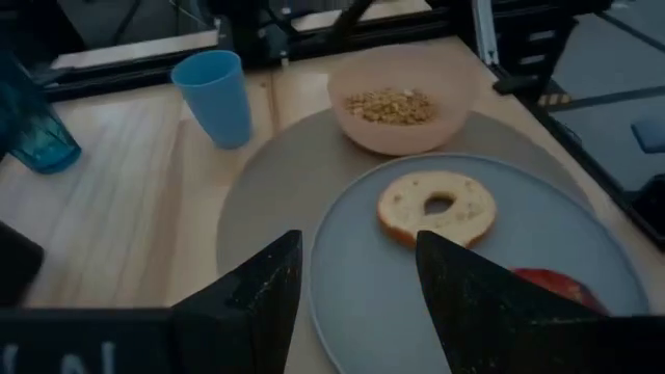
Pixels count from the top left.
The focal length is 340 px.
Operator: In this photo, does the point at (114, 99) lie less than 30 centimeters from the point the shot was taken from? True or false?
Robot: false
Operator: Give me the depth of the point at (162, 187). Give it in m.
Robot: 0.402
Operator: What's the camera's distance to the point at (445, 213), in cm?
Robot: 31.2
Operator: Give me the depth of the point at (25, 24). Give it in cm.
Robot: 213.2
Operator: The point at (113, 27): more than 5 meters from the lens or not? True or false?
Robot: false
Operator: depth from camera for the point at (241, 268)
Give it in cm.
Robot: 7.6
